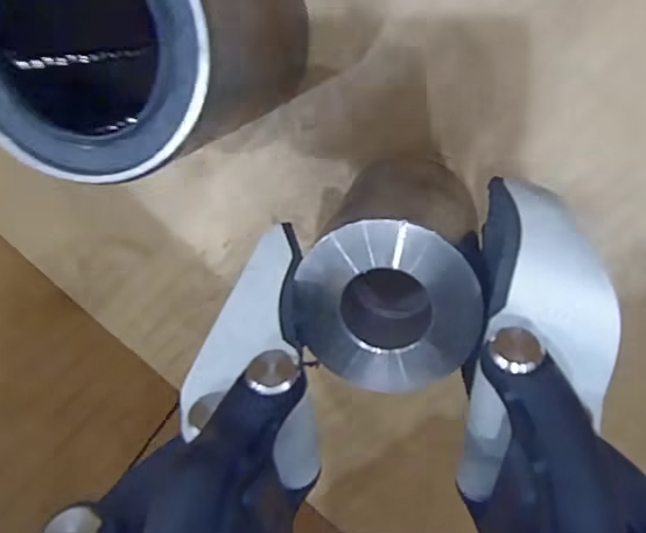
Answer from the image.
Input: Is the dark bore at 69,29 less than 60 millimetres out from the lens?
Output: No
Input: distance camera the box floor at 613,128
I need it in mm. No need to be exact.
Output: 141 millimetres
Input: i need the depth for the small steel cylinder at 386,308
I need it in mm. No need to be exact.
Output: 112 millimetres
Input: camera to the point at 507,297 distance pls
I need it in mm. No need to be exact.
Output: 92 millimetres
Input: Relative to the camera, is the point at 386,423 nearer than the point at 166,40?
Output: No
Input: How long would a straight line from the box floor at 613,128 to the point at 557,442 be? I need it in mm. No need to be exact.
Output: 103 millimetres
